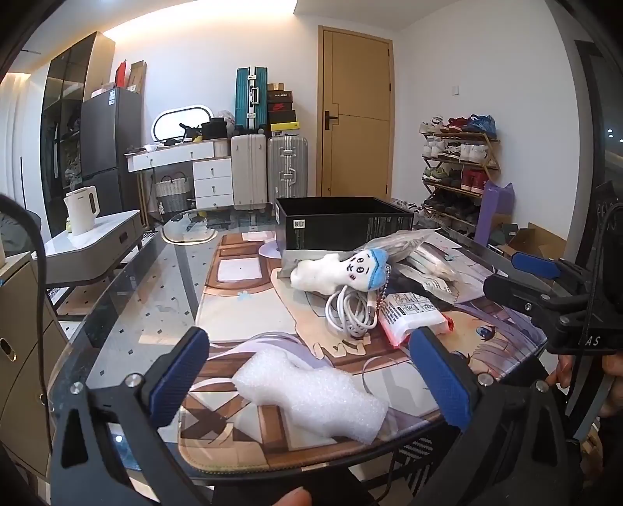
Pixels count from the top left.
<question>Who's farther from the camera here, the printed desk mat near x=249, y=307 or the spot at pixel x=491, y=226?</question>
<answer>spot at pixel x=491, y=226</answer>
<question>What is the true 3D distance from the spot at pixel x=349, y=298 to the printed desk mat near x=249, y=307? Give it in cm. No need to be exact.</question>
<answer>10</answer>
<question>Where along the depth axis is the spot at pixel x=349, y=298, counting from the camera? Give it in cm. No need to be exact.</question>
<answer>20</answer>
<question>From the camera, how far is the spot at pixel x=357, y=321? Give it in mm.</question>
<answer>183</answer>
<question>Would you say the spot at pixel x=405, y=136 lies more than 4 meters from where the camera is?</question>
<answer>nope</answer>
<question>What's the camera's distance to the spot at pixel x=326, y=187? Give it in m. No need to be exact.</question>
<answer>2.61</answer>
